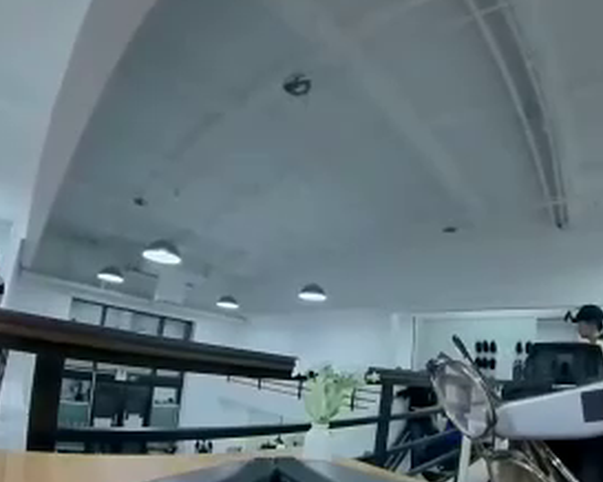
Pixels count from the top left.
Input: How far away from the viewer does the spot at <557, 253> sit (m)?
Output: 4.95 metres
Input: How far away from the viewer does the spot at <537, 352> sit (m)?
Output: 1.24 metres
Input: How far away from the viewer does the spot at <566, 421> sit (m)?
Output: 0.16 metres
